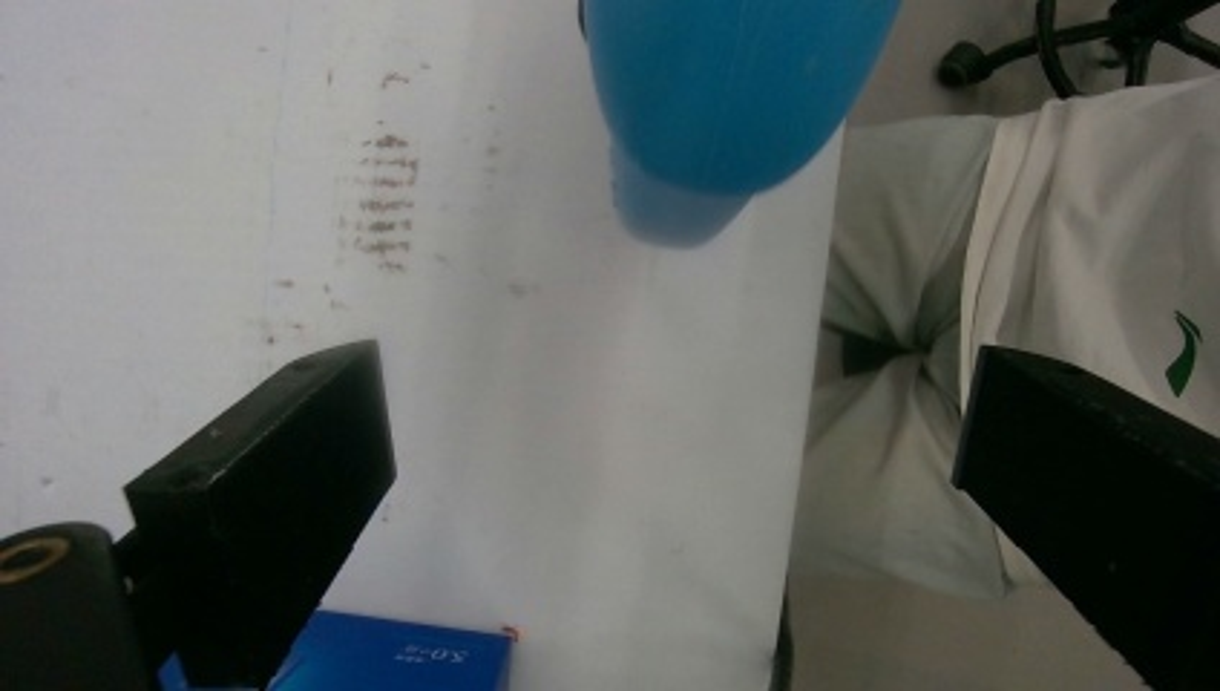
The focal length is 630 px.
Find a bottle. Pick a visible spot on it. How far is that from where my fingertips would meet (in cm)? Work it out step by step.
Where the fingertips would meet: pixel (664, 387), depth ~ 11.4 cm
Bottle: pixel (720, 99), depth ~ 9.7 cm
Forward = object depth - fingertip depth = 9.7 - 11.4 = -1.7 cm
Right of the fingertips ~ 0.8 cm
Down from the fingertips ~ -4.6 cm
Total distance = sqrt(forward**2 + right**2 + down**2) = sqrt((-1.7)**2 + 0.8**2 + (-4.6)**2) = 5.0 cm
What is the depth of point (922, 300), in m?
0.47
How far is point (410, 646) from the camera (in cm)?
31.8
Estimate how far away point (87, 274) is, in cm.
33.7
